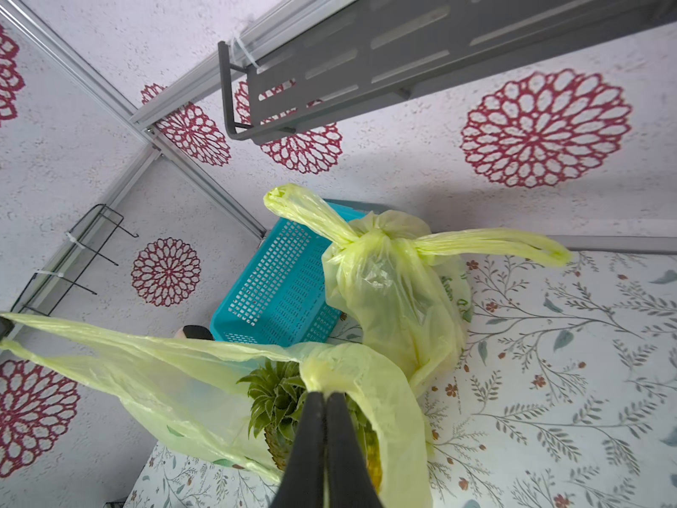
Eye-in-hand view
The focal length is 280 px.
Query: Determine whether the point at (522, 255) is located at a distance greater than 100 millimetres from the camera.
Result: yes
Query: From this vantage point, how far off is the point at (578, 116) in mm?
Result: around 333 millimetres
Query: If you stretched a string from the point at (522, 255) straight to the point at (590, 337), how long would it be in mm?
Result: around 208 millimetres
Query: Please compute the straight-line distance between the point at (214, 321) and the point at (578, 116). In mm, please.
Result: around 680 millimetres
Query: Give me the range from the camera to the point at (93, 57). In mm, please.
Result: around 530 millimetres
